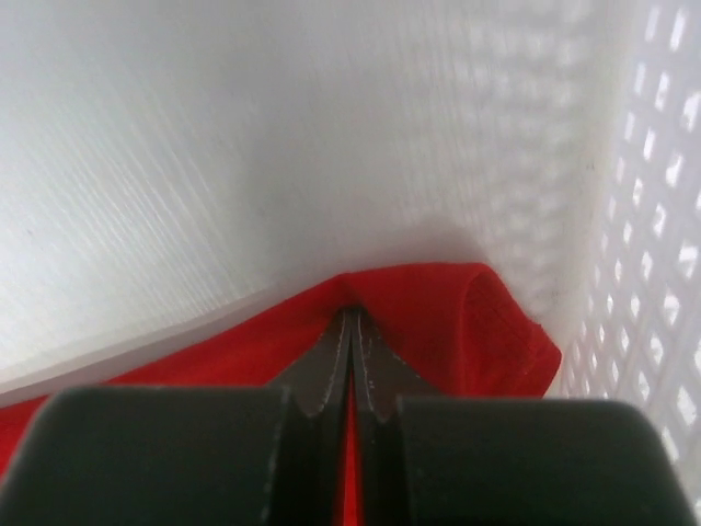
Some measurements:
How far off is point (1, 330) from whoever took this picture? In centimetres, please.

approximately 15.3 centimetres

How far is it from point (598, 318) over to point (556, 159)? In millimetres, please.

approximately 69 millimetres

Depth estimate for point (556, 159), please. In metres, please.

approximately 0.126 metres

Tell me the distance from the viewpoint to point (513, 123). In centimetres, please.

approximately 12.0 centimetres

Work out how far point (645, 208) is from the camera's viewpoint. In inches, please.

approximately 5.2 inches

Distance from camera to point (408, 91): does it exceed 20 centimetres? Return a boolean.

false

